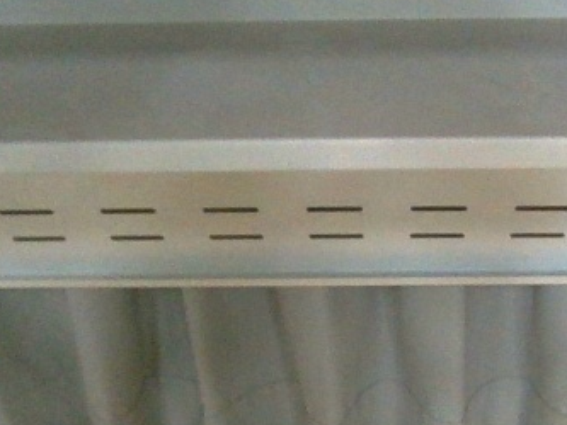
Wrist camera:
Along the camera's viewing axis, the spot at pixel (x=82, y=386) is 32 inches out.
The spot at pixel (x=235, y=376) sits 31 inches from the camera.
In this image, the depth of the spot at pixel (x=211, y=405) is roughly 30 inches.
